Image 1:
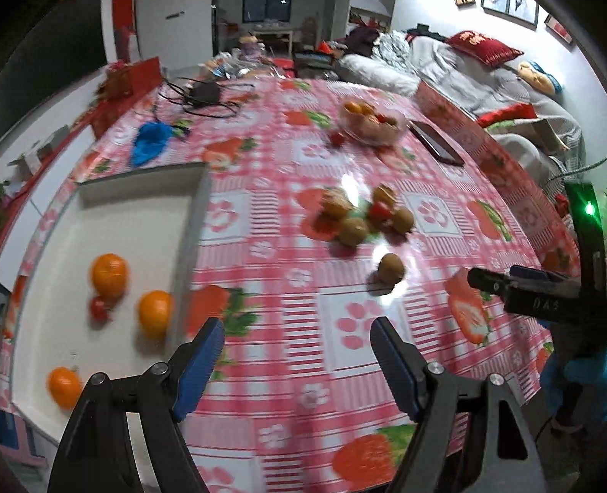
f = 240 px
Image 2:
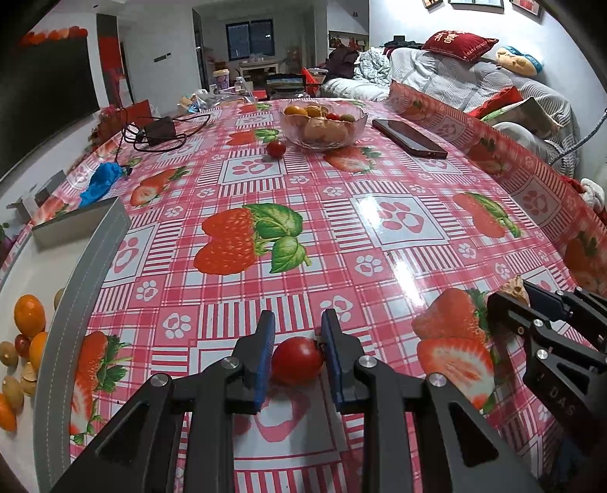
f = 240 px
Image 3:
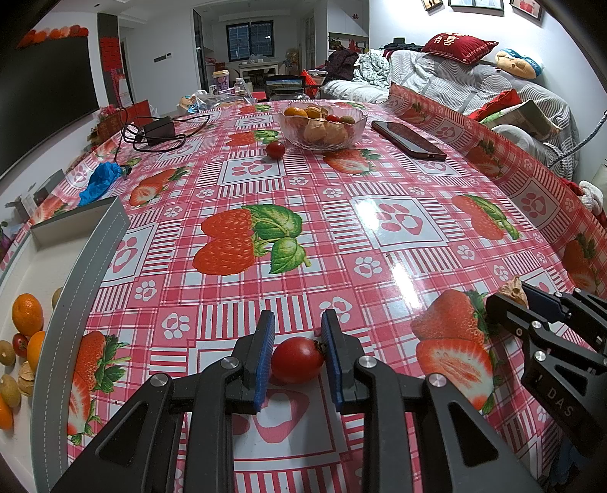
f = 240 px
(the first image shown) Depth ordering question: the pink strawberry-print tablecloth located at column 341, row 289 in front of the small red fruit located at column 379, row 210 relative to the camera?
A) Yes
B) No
A
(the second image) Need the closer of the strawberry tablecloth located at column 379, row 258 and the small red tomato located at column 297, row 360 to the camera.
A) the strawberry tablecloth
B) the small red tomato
B
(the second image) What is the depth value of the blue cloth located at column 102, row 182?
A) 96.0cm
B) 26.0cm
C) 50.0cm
B
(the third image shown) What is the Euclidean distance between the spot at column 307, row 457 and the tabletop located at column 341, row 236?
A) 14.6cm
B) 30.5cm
A
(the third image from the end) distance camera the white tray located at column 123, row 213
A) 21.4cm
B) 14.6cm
A
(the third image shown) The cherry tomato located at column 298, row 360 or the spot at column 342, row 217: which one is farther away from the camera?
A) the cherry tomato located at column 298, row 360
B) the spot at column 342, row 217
B
